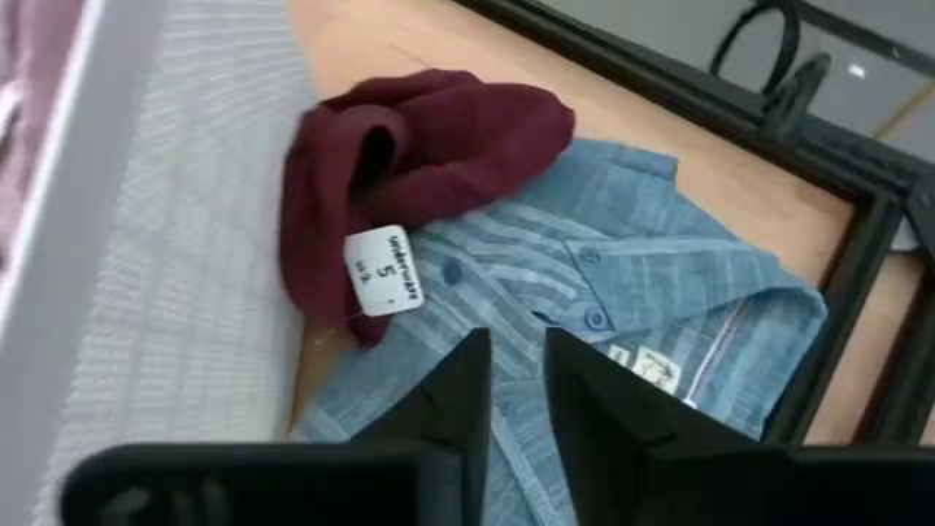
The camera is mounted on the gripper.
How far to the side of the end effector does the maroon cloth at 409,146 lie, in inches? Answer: Left: 1.9 inches
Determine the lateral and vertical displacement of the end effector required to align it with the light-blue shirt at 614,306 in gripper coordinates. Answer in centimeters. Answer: Right: 6.9 centimeters and down: 5.7 centimeters
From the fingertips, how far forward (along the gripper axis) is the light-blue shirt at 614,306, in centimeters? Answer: Approx. 14.2 centimeters
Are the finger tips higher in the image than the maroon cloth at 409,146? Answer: No
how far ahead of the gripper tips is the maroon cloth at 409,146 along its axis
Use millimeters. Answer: Approx. 213 millimeters
